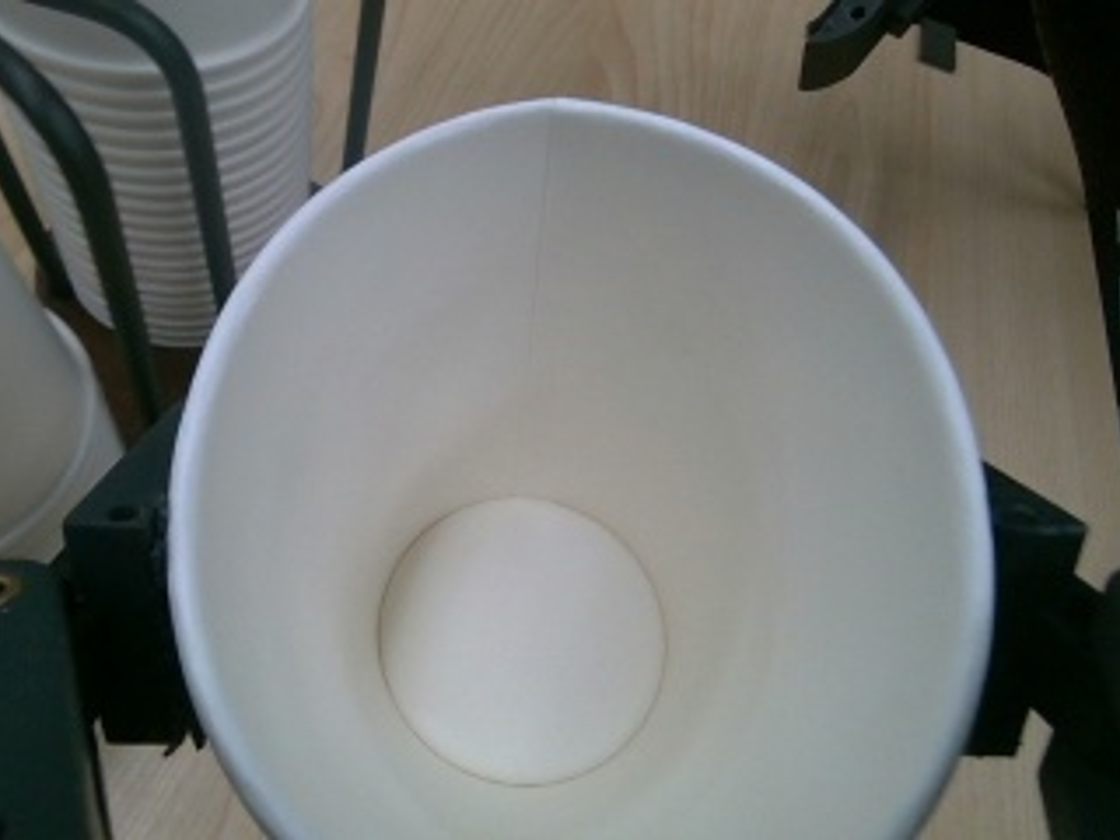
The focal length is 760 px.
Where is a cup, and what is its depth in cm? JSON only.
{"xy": [582, 526], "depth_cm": 12.5}
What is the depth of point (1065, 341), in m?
0.320
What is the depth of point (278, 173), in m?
0.201
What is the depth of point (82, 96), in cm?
16.1
